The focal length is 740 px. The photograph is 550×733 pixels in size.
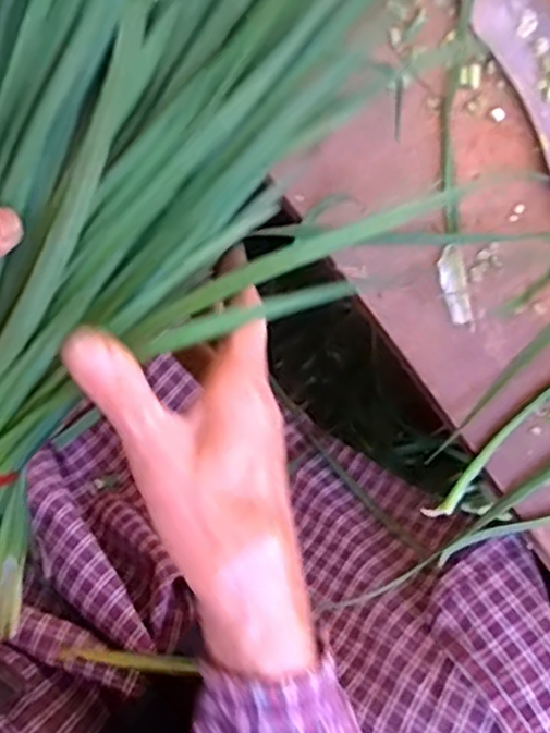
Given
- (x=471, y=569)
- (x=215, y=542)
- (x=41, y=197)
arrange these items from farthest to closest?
(x=471, y=569), (x=41, y=197), (x=215, y=542)

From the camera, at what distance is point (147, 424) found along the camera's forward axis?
0.878 feet

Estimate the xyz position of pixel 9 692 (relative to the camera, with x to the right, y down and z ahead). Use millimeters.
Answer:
(-119, 146, 330)

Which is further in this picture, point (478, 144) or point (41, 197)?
point (478, 144)

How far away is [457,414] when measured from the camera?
40.0cm

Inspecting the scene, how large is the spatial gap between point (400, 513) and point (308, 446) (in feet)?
0.269

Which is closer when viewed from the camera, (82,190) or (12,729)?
(82,190)

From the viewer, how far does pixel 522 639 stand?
0.384 meters

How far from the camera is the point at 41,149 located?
0.282m

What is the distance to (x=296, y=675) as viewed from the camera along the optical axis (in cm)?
26.2

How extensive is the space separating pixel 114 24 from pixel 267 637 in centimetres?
23.2

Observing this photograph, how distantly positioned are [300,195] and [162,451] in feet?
0.697

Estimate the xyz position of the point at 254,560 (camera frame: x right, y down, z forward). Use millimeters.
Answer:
(-8, 69, 267)

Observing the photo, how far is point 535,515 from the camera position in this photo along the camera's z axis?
1.258ft

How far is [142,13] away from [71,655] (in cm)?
31.5

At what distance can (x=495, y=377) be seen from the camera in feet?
1.324

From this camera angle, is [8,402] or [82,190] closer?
[82,190]

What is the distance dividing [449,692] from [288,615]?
160 millimetres

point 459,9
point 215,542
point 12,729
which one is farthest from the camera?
point 459,9

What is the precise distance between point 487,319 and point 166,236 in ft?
0.644

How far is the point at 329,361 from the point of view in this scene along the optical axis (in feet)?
2.521

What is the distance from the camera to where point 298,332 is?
2.547ft

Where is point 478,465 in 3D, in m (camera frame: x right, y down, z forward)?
(0.105, 0.051, 0.390)
